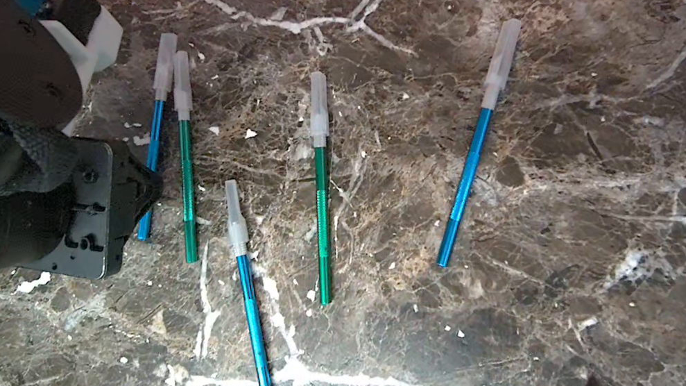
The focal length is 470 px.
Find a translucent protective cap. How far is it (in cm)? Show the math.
Location: (498, 76)
Endpoints: (487, 107), (516, 18)
Apparent span = sqrt((516 - 487)^2 + (107 - 18)^2) = 94 px
True span ≈ 5.4 cm
Depth = focal length * true span / apparent span = 470 * 5.4 / 94 = 27.0 cm
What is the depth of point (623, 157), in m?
0.271
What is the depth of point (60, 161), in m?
0.161
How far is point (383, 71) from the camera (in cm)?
31.4
